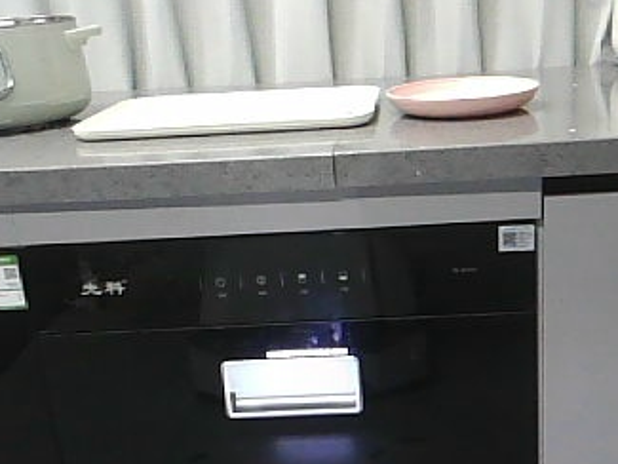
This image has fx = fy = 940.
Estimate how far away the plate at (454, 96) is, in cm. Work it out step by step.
Physical size ≈ 18.3 cm
Edge pixels: (388, 96), (531, 96)
Apparent size = 531 − 388 = 143 px
Distance = focal length × physical size / apparent size = 940 × 18.3 / 143 = 120.3 cm
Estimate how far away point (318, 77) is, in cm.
162.0
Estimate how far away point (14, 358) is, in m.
1.132
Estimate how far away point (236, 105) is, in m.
1.336
